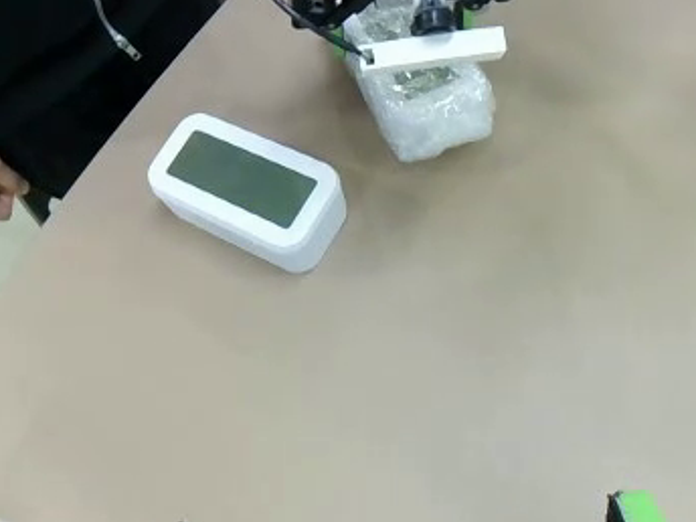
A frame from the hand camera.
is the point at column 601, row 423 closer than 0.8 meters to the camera Yes.
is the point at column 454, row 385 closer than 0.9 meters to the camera Yes.
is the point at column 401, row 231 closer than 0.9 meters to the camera Yes.
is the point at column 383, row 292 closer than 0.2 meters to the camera No.
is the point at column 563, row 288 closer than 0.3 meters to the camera No.
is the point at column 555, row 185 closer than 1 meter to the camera Yes.
